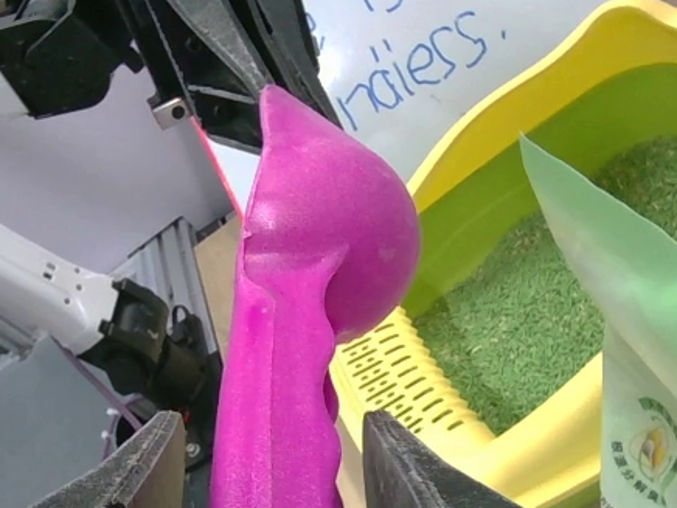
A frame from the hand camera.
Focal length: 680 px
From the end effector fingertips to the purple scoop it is 4 cm.
